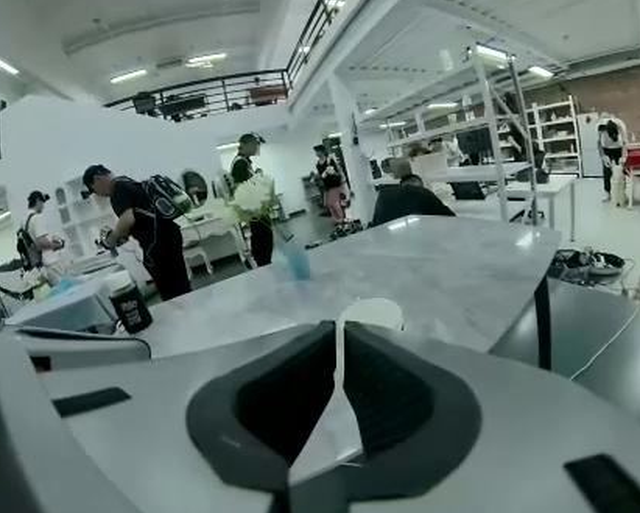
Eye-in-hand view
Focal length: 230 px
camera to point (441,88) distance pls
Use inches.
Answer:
It's 67.2 in away.
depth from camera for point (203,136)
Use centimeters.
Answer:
The depth is 324.0 cm.
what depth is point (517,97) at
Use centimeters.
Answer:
I'd estimate 128.3 cm.
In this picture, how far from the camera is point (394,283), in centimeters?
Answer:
About 52.7 cm from the camera.
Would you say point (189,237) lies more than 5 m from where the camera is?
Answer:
Nope
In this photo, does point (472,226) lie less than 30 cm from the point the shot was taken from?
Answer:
Nope
